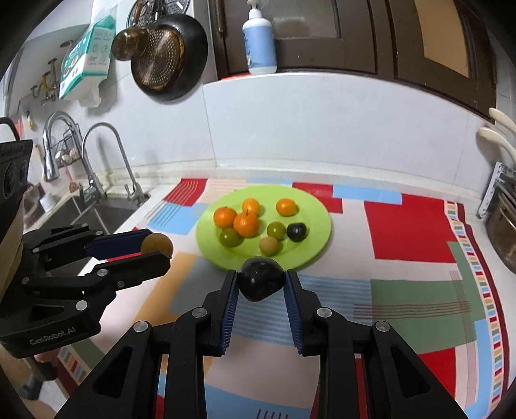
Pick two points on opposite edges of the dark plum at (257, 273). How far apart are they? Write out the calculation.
Real size ≈ 2.5 cm
Opposite edges: (248, 259), (271, 295)
Apparent size = √((271 - 248)² + (295 - 259)²) = 43 px
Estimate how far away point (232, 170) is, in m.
0.445
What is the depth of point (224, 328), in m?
0.070
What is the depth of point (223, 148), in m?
0.429
